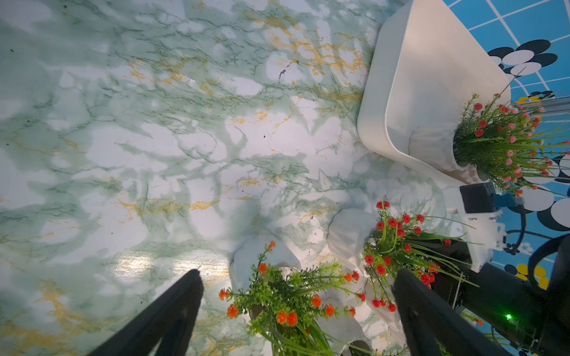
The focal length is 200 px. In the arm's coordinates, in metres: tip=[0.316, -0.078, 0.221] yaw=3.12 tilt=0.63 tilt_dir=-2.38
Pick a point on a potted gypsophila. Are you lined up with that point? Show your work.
Potted gypsophila: pixel (282, 303)
Spot straight below the gripper: (226, 200)
Error right in the picture ≈ 0.024 m
Error up in the picture ≈ -0.060 m
Picture right, in the arm's axes = (cos(yaw), sin(yaw)) = (cos(3.12), sin(3.12)) = (-1.000, 0.022)
Picture up, in the arm's axes = (-sin(yaw), cos(yaw)) = (-0.022, -1.000)
Move = error right × picture right + error up × picture up = 0.024 × (-1.000, 0.022) + (-0.060) × (-0.022, -1.000) = (-0.023, 0.061) m
Goal = tip + move = (0.316, -0.078) + (-0.023, 0.061) = (0.293, -0.017) m
Distance to move = √((-0.023)² + 0.061²) = 0.065 m
Lined up (within 0.02 m)? 0.065 ≥ 0.02, so no
